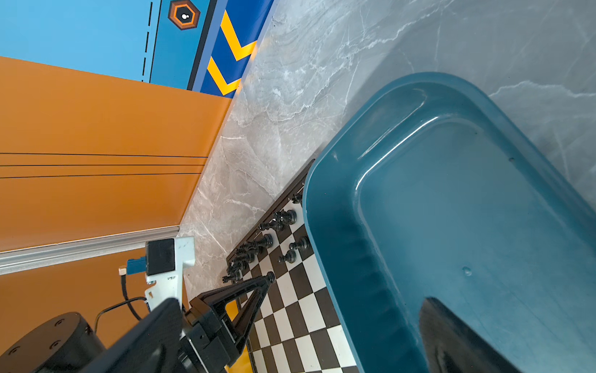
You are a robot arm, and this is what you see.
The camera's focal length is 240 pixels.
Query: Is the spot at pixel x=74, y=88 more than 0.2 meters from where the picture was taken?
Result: yes
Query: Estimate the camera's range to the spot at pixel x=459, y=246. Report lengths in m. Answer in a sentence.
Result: Along the camera's viewing axis, the spot at pixel x=459, y=246 is 0.189 meters out.
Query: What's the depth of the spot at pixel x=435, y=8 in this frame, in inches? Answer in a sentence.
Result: Along the camera's viewing axis, the spot at pixel x=435, y=8 is 7.6 inches out.
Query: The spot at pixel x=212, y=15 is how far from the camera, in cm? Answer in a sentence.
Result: Relative to the camera, the spot at pixel x=212, y=15 sits at a depth of 38.6 centimeters.
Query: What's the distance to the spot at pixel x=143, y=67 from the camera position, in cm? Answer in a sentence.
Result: The spot at pixel x=143, y=67 is at a depth of 41.2 centimeters.
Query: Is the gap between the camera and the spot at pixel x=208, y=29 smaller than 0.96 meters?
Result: yes
